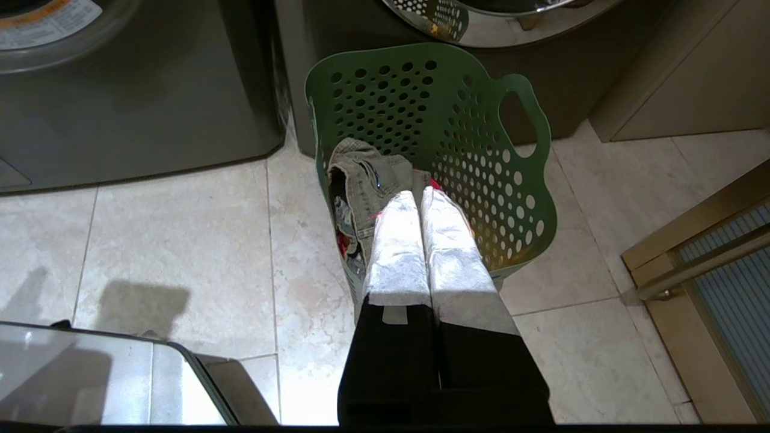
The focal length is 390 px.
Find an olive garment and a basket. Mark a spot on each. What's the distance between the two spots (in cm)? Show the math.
Olive garment: pixel (361, 174), depth ≈ 57.9 cm
Basket: pixel (482, 151), depth ≈ 63.5 cm
Offset in the image plane ≈ 19.9 cm
Depth offset = 63.5 - 57.9 = 5.6 cm
Straight-line distance = √(offset in the image plane² + depth offset²) = √(19.9² + 5.6²) = 20.7 cm
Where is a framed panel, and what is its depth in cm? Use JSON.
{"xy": [710, 264], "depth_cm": 56.8}
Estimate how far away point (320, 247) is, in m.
0.784
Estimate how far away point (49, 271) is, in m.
0.710
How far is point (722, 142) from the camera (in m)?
1.023
